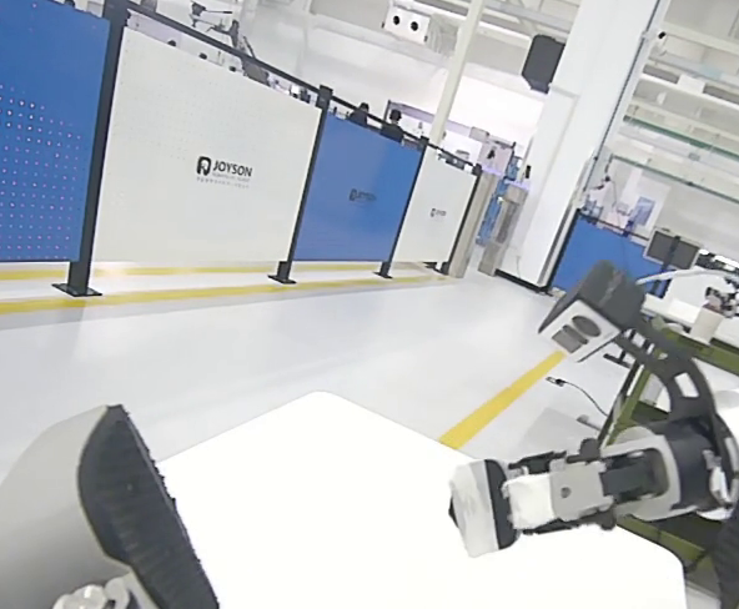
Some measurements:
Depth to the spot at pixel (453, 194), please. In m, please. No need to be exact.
Relative to the camera, the spot at pixel (453, 194) sits at a depth of 5.55m.
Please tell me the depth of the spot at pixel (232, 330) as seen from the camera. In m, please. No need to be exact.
From the lens, the spot at pixel (232, 330) is about 2.89m away.
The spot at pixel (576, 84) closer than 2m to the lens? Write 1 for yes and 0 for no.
0
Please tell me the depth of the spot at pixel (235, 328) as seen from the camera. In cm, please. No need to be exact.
The spot at pixel (235, 328) sits 293cm from the camera.
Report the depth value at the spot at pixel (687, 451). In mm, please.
From where the picture was taken, the spot at pixel (687, 451) is about 292mm away.
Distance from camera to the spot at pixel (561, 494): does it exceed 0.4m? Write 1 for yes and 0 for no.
0
